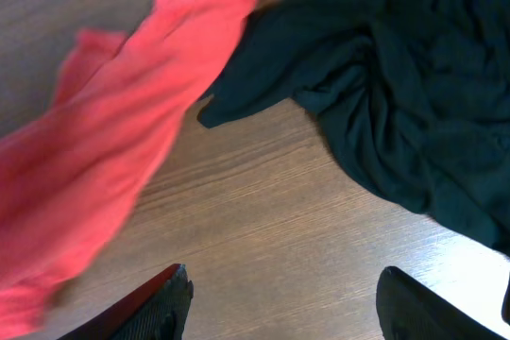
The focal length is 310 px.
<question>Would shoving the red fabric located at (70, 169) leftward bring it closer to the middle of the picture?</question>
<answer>no</answer>
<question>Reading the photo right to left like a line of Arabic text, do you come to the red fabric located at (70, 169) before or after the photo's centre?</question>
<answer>after</answer>
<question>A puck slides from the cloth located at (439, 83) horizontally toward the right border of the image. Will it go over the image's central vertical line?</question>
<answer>no</answer>
